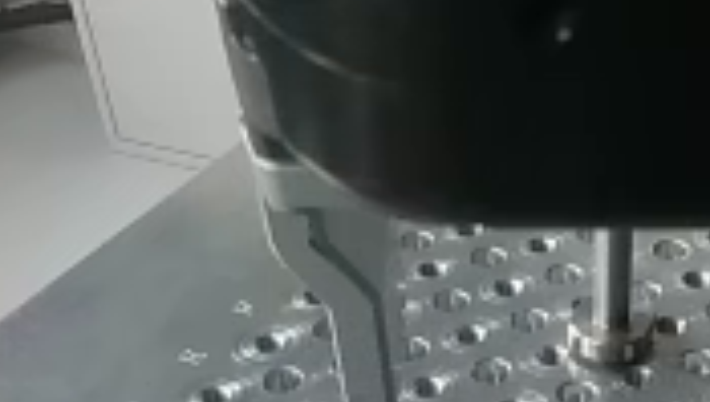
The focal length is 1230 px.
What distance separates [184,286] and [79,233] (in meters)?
1.38

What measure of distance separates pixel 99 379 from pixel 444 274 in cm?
8.1

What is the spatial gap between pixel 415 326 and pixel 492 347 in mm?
19

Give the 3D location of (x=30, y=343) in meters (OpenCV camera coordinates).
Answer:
(-0.072, 0.032, 0.286)

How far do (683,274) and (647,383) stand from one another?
4.0 cm

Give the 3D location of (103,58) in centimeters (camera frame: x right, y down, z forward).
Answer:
(-33.4, -18.8, 175.4)

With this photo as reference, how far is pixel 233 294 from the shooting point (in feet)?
0.97

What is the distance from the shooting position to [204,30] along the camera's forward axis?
164.2cm

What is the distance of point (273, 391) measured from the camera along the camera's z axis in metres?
0.26

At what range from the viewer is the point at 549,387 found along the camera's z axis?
0.25 meters

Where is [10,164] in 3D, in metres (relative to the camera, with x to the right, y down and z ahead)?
(-0.477, -0.047, 1.823)

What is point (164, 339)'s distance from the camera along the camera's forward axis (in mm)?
283

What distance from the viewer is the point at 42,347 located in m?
0.28

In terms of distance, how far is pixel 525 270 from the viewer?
0.29 meters

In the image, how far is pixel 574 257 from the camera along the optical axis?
0.29m

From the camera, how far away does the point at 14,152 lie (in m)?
1.85
